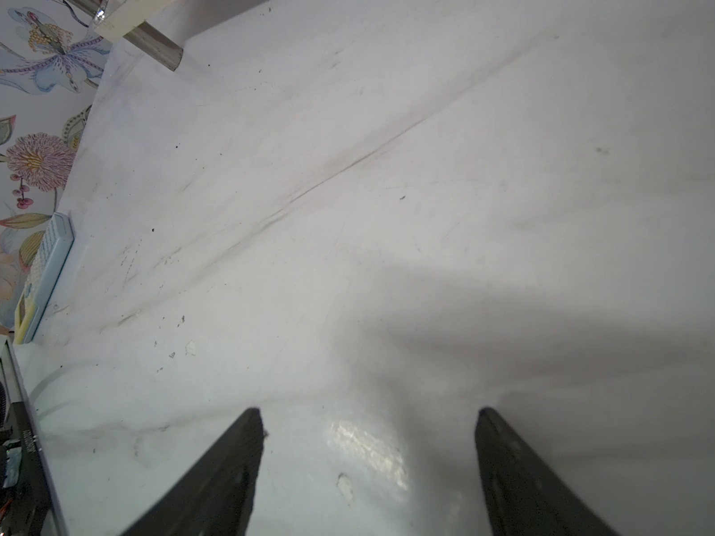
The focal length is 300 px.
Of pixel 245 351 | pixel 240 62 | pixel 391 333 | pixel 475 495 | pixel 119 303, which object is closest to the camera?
pixel 475 495

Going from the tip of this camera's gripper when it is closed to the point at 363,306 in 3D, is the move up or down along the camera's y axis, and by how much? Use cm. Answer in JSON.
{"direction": "up", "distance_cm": 3.2}

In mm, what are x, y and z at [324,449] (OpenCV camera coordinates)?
(-14, 72, 132)

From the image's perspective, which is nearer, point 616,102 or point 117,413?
point 616,102

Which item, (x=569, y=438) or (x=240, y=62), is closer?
(x=569, y=438)

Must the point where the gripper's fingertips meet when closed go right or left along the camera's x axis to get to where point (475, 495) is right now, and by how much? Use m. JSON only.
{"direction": "right", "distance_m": 0.034}

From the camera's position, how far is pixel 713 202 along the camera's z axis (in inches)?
2.91

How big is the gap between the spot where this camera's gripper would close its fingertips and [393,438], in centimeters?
2.5

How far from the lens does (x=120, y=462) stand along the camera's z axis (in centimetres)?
23.2

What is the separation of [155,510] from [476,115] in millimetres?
145

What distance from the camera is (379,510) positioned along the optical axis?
0.114m

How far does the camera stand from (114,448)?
0.241 m

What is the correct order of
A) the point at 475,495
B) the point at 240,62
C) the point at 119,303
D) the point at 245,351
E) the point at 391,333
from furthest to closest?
the point at 119,303
the point at 240,62
the point at 245,351
the point at 391,333
the point at 475,495

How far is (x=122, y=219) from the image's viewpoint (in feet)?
1.076

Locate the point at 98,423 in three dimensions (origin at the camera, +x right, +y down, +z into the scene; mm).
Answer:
(-217, 122, 265)

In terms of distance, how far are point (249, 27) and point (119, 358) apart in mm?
280

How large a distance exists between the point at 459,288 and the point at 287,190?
11.3cm

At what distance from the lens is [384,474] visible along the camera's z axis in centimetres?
11.5

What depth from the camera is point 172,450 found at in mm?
197

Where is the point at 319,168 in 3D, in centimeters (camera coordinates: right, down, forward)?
(-2.0, -5.1, 16.3)

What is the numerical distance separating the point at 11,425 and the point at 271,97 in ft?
1.596

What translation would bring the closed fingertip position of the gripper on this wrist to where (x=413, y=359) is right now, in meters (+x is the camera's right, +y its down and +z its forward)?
(0.017, -0.015, 0.018)

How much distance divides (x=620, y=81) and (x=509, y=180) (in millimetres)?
41

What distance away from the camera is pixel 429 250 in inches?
4.63

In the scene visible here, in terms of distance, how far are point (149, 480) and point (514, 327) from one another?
243mm

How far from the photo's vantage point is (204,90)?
0.883ft

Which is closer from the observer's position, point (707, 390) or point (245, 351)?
point (707, 390)
